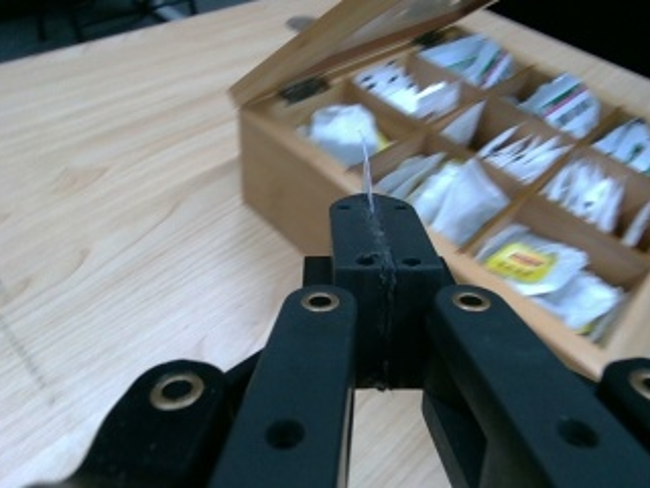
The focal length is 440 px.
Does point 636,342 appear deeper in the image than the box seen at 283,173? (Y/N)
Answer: N
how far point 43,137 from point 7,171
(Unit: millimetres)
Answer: 41 mm
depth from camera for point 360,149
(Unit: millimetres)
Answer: 262 mm
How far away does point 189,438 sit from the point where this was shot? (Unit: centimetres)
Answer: 5.1 cm
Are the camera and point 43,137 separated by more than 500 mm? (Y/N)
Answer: N
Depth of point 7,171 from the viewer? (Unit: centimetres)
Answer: 30.7 cm
